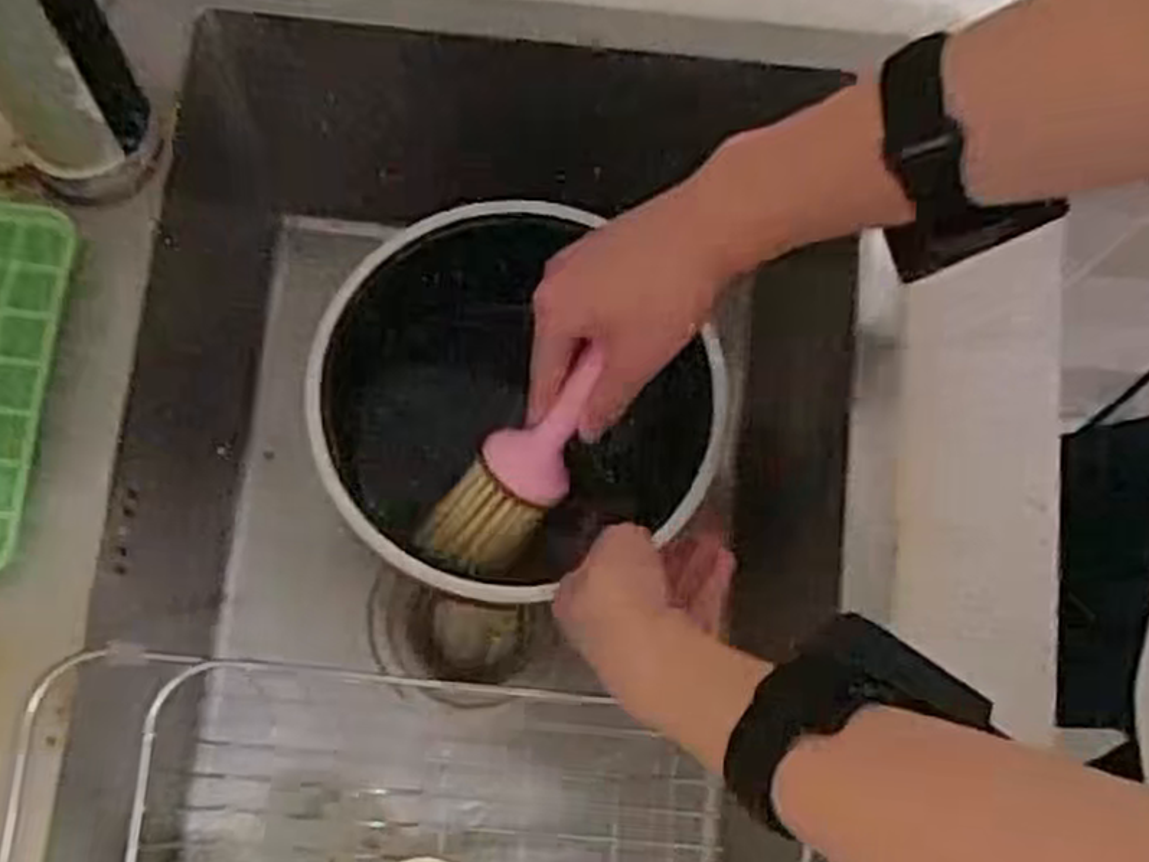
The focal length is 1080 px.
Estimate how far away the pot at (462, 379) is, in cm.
63.2
